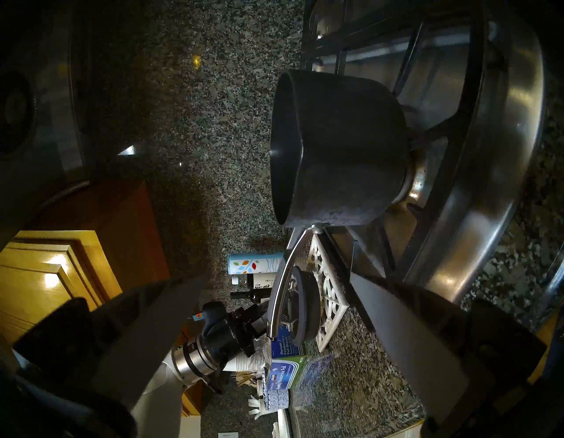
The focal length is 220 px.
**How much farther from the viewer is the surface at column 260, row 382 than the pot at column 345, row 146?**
About 94.2 cm.

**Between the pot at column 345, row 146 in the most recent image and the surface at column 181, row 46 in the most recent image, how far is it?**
About 55.8 cm.

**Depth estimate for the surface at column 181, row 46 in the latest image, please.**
About 45.5 cm.

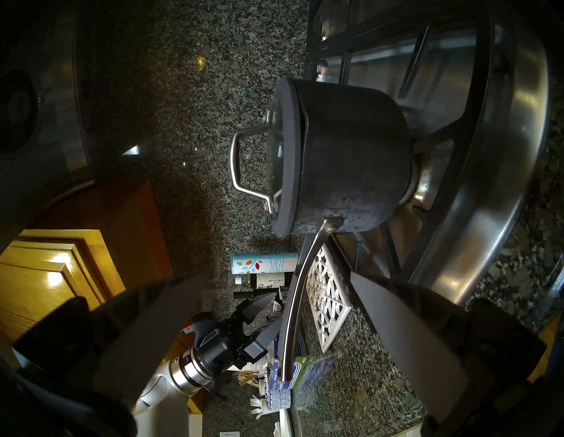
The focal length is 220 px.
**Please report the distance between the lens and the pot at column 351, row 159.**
About 14.8 cm.

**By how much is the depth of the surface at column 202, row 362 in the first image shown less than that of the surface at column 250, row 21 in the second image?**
10.1 cm.

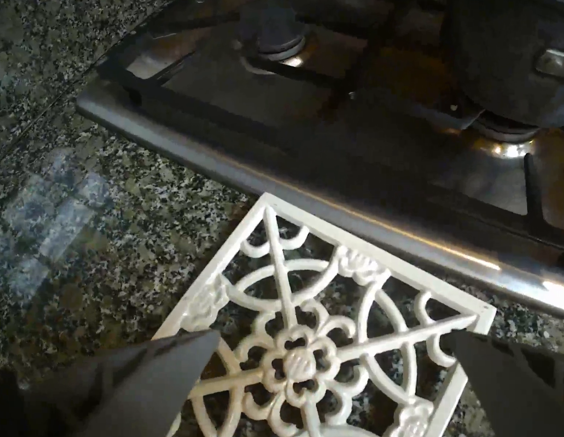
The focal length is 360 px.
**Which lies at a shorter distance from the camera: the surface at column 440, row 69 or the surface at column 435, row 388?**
The surface at column 435, row 388.

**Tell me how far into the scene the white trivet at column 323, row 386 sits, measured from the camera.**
About 18.6 cm.

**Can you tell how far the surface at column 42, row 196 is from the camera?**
About 31.8 cm.

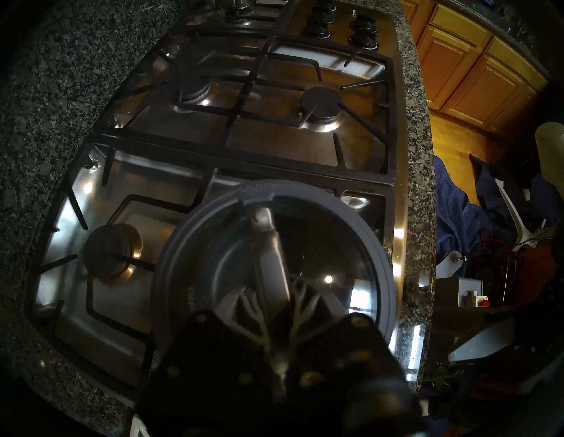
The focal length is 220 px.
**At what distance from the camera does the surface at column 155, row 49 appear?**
About 35.7 cm.

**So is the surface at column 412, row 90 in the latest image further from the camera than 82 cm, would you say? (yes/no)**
No.

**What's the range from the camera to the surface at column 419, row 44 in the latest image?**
About 100.0 cm.

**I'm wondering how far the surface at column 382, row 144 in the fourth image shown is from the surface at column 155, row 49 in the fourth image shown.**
About 47.0 cm.

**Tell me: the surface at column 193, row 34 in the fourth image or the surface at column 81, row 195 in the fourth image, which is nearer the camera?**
The surface at column 81, row 195 in the fourth image.

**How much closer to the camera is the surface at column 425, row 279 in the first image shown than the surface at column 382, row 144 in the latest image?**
13.6 cm.

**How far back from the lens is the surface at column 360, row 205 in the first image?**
About 17.2 cm.

